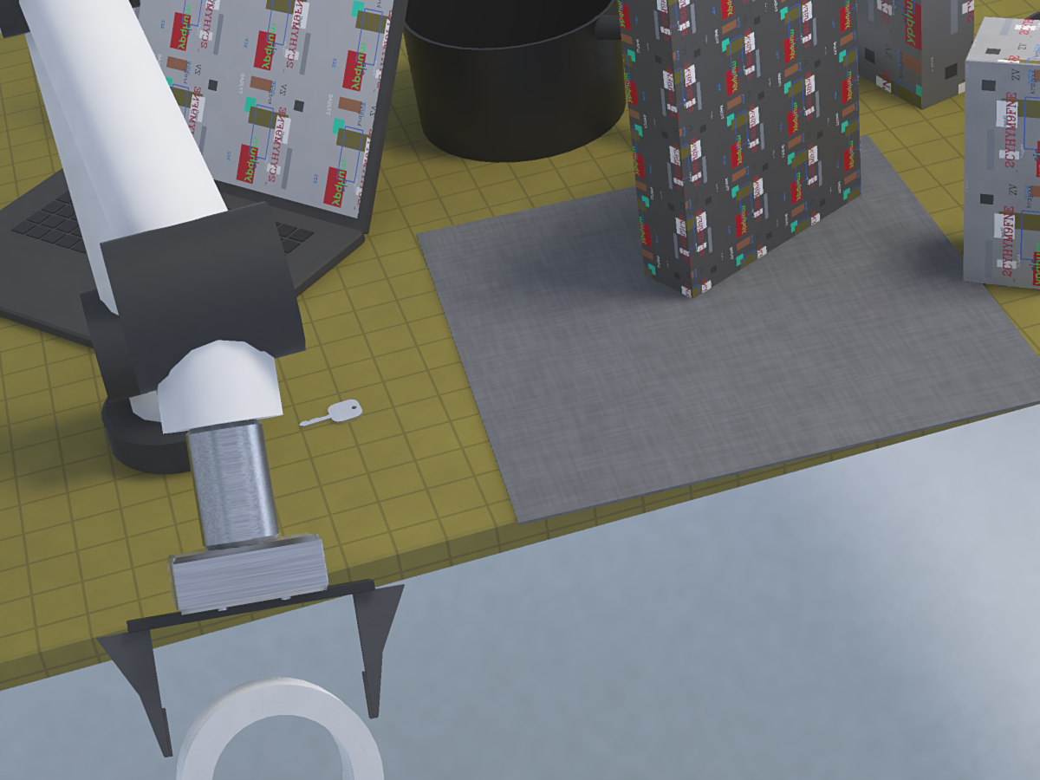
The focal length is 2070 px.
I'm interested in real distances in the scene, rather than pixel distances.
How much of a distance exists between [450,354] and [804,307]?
281 mm

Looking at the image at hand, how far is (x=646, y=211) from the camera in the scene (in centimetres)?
164.5

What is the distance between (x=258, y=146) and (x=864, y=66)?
56.0 cm

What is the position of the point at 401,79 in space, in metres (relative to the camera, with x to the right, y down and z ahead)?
(-0.116, -0.304, 2.026)

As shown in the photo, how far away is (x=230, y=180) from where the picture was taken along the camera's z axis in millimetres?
1856

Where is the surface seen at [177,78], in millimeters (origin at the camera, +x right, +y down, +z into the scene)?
(-312, -283, 1883)

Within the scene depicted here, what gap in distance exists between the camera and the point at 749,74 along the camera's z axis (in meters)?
1.59

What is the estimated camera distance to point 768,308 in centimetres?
163.0

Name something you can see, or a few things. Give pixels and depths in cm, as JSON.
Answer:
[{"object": "pot", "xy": [515, 81], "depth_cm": 181.8}]

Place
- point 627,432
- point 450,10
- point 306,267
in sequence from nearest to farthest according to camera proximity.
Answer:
point 627,432
point 306,267
point 450,10

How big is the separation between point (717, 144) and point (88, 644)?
0.60 m

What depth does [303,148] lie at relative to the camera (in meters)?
1.81

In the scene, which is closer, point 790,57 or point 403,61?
point 790,57

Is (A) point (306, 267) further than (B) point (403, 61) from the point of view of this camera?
No

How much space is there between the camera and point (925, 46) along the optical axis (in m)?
1.82

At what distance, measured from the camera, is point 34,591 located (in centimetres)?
146.0

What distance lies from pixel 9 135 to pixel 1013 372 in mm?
1027

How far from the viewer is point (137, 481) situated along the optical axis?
155.0 centimetres
